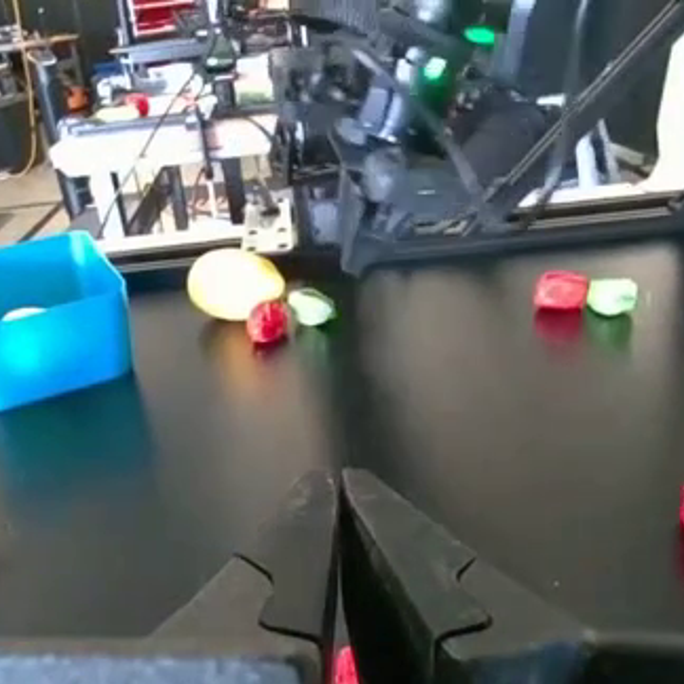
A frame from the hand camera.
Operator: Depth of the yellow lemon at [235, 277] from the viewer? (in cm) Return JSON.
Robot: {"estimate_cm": 52.0}
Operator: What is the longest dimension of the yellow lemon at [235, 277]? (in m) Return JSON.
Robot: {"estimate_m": 0.076}
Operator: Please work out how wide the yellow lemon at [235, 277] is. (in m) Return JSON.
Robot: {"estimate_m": 0.054}
